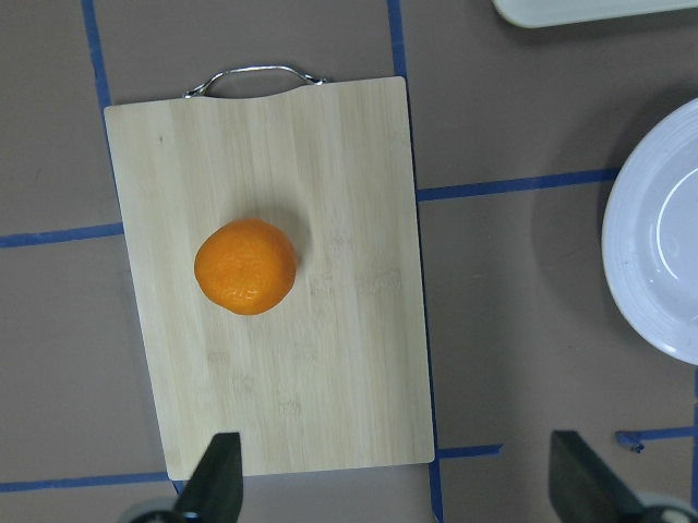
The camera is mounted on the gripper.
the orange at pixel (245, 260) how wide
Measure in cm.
7.1cm.
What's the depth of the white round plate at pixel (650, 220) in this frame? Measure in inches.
16.1in.
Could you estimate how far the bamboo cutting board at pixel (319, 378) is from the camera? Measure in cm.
44.5cm.
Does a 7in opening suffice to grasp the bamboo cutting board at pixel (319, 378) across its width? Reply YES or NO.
NO.
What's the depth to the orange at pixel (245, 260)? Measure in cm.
35.6cm.
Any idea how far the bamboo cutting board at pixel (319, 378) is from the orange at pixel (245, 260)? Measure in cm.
14.3cm.
